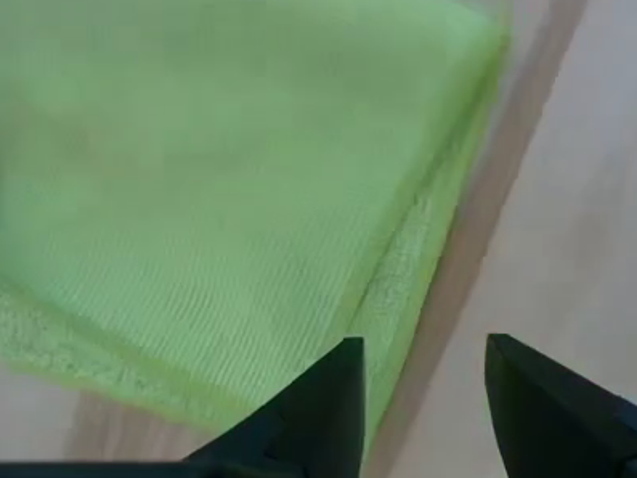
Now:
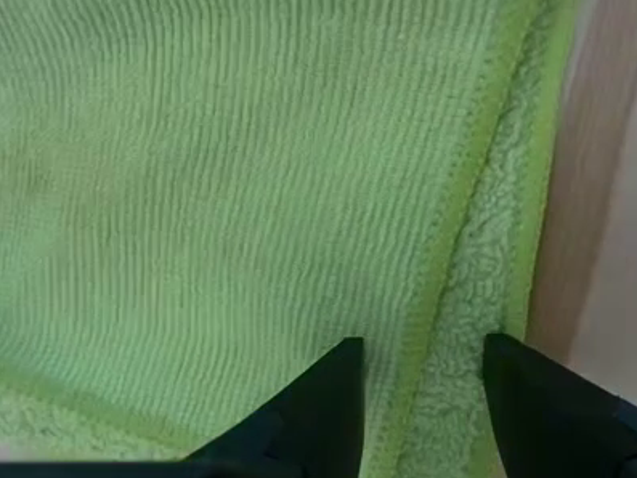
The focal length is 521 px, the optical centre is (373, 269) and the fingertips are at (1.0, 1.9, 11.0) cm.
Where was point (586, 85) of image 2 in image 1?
[488, 162]
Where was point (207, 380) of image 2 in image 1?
[183, 321]
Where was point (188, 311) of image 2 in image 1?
[179, 267]
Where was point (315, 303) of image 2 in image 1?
[279, 276]
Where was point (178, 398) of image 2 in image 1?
[158, 331]
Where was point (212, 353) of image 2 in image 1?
[191, 301]
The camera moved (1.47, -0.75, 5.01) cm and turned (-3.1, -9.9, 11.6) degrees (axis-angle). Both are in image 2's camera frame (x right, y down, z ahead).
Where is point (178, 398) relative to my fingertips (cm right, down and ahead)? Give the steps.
Same point in image 1: (158, 331)
Lens distortion: small
Corrected for the turn = (158, 331) rotated by (3.1, 9.9, -11.6) degrees = (271, 331)
Parallax in x = 271 − 178 = 93 px
Pixels from centre = 271 − 373 = -102 px
Depth = (focal length × move right − pixels from centre × move ahead) ÷ parallax = (521 × 1.47 − (-102) × 5.01) ÷ 93 = (765.87 − (-511.02)) ÷ 93 = 1276.89 ÷ 93 = 13.7 cm
Right of the camera = (x − centre x) × depth ÷ focal length = (178 − 373) × 13.7 ÷ 521 = -5.1 cm
Down from the camera = (y − centre y) × depth ÷ focal length = (398 − 269) × 13.7 ÷ 521 = 3.4 cm
From the fingertips = (right, down, depth) − fingertips = (-5.1, 3.4, 13.7) − (1.0, 1.9, 11.0) = (-6.1, 1.5, 2.7) cm
Between the fingers? no
